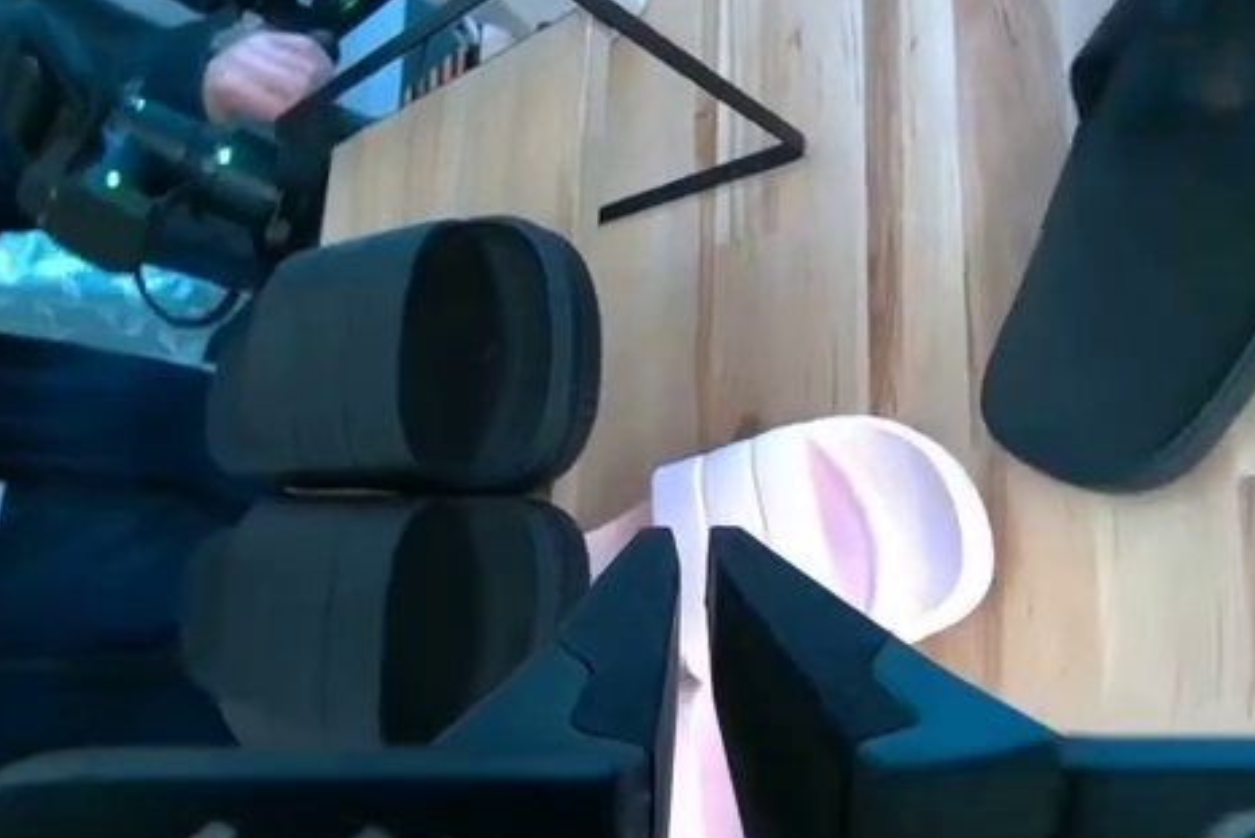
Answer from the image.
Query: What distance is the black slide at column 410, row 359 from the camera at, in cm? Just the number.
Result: 28.8
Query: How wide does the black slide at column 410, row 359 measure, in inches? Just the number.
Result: 3.5
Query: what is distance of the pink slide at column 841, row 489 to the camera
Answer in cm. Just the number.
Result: 35.6
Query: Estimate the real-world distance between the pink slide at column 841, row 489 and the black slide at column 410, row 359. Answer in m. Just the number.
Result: 0.180
